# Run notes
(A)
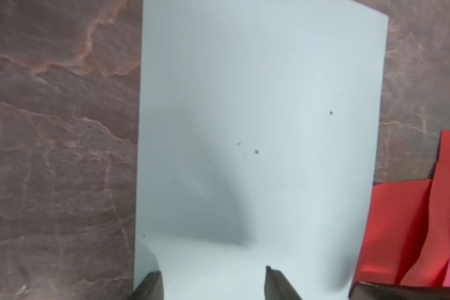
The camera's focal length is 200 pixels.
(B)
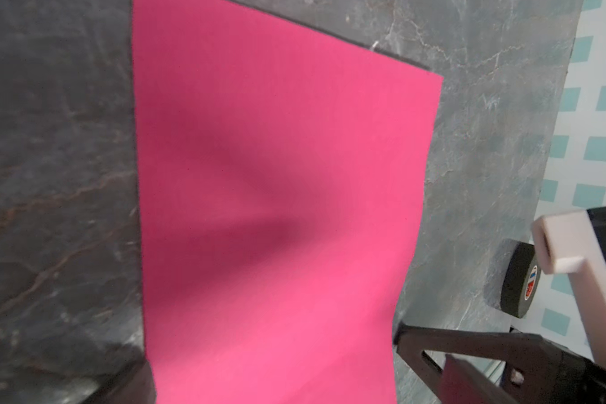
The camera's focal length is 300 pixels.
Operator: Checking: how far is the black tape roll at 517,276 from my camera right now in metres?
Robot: 0.353
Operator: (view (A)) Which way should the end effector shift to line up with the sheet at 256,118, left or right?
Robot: right
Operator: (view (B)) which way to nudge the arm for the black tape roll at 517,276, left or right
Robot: right
